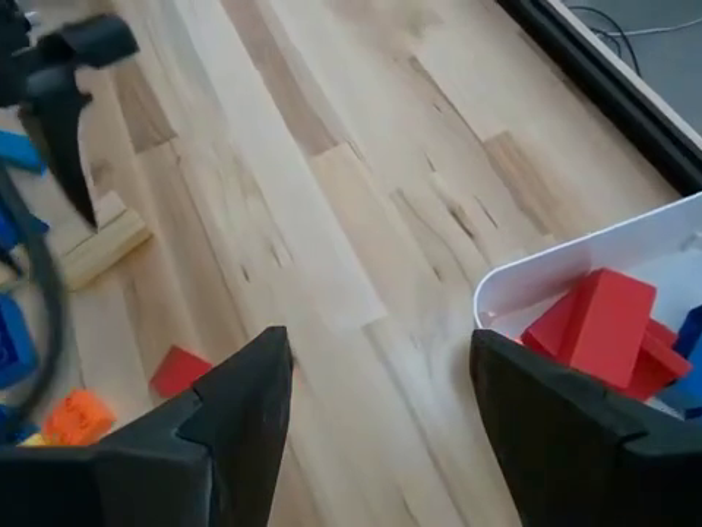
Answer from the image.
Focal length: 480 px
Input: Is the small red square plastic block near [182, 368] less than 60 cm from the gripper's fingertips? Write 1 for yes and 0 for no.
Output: 1
